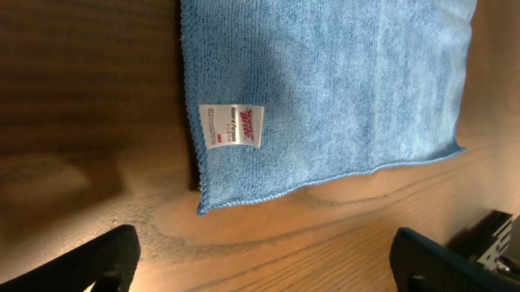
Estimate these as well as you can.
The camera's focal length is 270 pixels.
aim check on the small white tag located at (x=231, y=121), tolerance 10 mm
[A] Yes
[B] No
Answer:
B
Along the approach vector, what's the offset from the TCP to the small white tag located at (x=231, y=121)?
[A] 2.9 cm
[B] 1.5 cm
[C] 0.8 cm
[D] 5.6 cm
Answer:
D
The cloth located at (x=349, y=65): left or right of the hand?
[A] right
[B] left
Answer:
A
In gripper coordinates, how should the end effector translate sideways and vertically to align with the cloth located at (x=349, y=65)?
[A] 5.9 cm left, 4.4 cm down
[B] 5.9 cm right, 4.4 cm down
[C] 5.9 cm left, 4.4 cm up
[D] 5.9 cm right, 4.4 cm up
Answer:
D
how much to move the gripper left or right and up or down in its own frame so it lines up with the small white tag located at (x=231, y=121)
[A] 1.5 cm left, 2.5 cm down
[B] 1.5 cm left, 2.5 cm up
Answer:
B
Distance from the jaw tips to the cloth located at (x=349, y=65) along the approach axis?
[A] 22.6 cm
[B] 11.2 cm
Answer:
B
